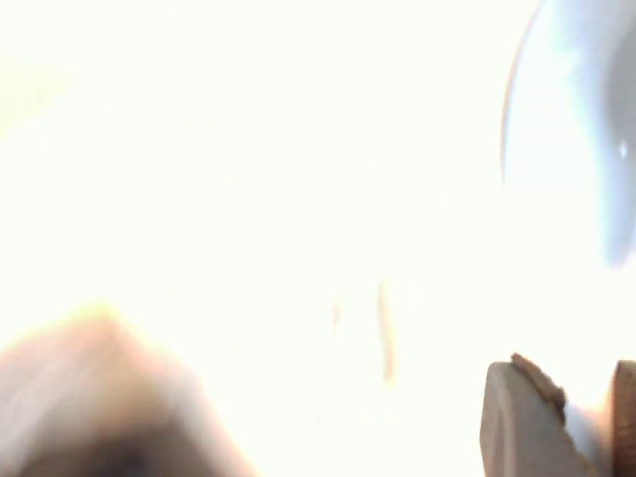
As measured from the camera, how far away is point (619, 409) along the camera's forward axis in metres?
0.10

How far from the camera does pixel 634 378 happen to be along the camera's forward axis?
9.8 cm

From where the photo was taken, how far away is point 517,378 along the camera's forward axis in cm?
10.0

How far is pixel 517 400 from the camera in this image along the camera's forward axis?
3.70 inches

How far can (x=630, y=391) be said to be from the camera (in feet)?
0.32

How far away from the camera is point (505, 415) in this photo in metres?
0.09

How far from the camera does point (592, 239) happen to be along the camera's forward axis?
1.012 ft

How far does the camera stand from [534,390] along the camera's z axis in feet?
0.32

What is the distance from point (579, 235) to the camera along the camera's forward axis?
308 mm
